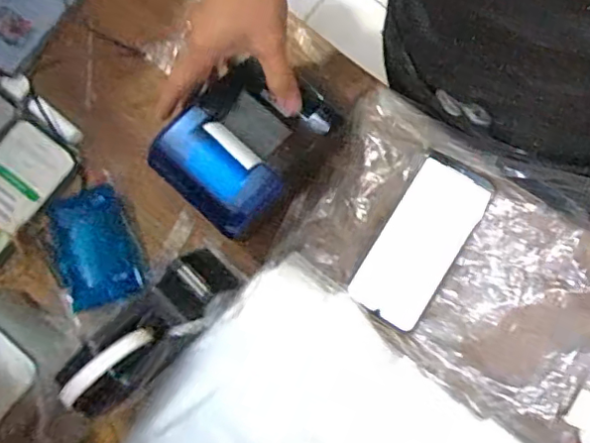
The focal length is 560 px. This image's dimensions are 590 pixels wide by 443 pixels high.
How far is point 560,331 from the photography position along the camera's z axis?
502 mm

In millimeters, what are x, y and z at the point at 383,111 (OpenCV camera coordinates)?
(90, -112, 546)

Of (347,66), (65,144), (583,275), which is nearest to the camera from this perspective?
(583,275)

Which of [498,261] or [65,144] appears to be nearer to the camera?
[498,261]

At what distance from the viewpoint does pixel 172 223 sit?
594 mm

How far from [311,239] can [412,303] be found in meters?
0.116

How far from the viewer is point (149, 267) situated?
58.9cm

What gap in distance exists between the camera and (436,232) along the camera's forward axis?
1.748 feet

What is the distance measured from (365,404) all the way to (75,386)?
23.9 centimetres

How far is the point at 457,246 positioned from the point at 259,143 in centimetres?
21.3

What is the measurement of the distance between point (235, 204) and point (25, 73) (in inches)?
11.40

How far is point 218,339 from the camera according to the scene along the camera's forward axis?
0.551m

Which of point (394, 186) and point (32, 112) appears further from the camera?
point (32, 112)

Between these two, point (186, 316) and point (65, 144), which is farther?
point (65, 144)

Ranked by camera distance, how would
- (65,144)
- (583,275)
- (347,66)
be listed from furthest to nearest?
(65,144) > (347,66) > (583,275)

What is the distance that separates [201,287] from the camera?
513mm

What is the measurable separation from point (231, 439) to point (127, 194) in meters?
0.255

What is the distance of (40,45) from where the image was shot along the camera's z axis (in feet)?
2.035

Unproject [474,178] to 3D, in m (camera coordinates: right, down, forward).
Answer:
(0.178, -0.042, 0.525)

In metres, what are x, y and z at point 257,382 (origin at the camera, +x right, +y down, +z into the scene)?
(-0.028, 0.140, 0.533)

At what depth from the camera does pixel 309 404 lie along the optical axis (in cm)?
52.3

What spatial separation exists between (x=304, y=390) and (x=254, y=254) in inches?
5.33

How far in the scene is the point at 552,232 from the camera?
0.504 meters
